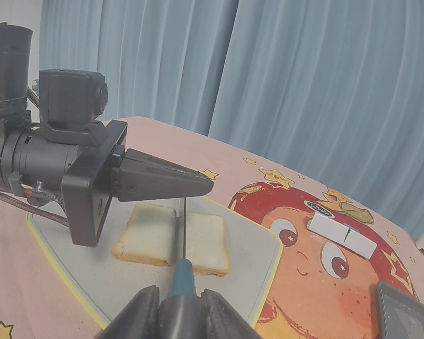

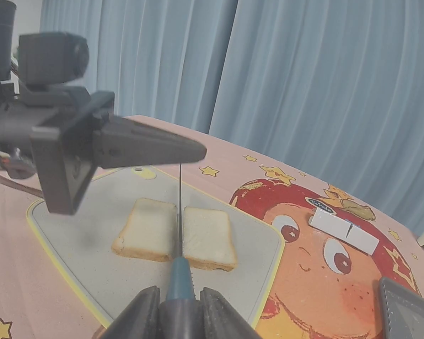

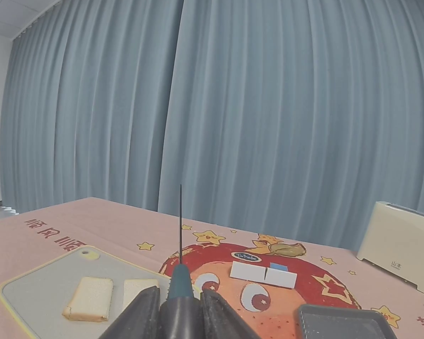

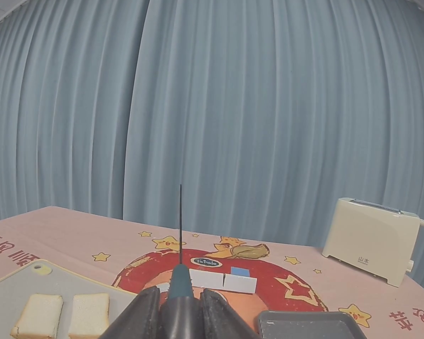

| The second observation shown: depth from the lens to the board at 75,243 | 5.2 inches. |
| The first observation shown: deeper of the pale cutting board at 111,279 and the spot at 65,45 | The spot at 65,45. |
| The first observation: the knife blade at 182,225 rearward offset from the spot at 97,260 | 2.1 inches. |
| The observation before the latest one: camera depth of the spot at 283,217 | 38.5 inches. |
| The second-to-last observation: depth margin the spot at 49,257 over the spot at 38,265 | 1.2 inches. |
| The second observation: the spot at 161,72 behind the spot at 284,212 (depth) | 34.4 inches. |
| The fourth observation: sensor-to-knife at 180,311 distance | 2.5 inches. |
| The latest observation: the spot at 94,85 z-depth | 40.6 inches. |
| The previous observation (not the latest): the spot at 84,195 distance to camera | 51.3 inches. |
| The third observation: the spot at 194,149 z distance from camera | 42.3 inches. |
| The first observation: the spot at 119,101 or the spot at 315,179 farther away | The spot at 119,101. |
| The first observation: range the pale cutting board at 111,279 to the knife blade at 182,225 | 3.4 inches. |
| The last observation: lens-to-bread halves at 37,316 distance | 4.4 inches. |
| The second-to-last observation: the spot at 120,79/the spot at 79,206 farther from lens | The spot at 120,79. |
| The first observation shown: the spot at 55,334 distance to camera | 2.6 inches. |
